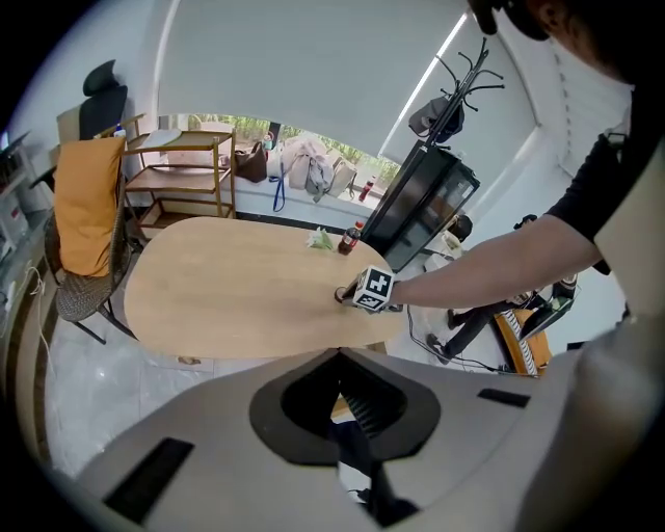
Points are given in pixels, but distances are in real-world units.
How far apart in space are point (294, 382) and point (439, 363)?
1534 mm

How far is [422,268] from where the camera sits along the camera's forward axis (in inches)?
71.79

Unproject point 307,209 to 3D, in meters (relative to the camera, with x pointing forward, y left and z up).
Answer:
(1.216, 0.209, 0.463)

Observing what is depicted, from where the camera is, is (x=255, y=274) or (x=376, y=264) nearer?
(x=255, y=274)

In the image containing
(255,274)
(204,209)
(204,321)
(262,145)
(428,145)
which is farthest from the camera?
(204,209)

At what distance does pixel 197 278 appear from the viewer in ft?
1.215

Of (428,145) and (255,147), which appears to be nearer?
(428,145)

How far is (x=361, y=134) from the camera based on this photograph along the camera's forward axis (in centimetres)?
99.1

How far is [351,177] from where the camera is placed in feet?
3.574

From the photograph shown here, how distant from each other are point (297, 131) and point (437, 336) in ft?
6.777

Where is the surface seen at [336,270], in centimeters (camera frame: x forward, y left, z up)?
(60.2, -1.2, -1.5)

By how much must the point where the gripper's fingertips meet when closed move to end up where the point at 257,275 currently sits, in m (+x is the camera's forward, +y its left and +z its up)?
(0.348, 0.241, 0.026)

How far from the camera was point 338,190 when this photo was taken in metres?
1.140

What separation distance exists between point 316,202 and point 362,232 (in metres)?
0.456

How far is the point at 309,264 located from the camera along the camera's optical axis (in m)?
0.568

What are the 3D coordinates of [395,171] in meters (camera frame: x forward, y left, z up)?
(1.332, -0.600, 0.918)

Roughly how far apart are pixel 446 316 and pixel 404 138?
1769 mm

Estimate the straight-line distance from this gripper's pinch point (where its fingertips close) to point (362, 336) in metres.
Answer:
0.407

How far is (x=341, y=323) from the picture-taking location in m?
0.472

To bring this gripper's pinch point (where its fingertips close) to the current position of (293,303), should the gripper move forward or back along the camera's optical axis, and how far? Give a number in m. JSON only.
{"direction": "forward", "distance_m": 0.342}

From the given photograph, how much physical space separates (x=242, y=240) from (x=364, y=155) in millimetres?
1250

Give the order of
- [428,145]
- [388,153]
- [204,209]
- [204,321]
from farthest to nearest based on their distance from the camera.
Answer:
1. [388,153]
2. [204,209]
3. [428,145]
4. [204,321]

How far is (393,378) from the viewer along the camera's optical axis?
0.063m

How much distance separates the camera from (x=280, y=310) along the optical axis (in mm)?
423

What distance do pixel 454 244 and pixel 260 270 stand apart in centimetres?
203.3

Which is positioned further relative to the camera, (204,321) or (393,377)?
(204,321)

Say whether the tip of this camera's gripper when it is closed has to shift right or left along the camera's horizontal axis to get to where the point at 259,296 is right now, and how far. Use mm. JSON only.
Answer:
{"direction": "left", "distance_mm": 218}
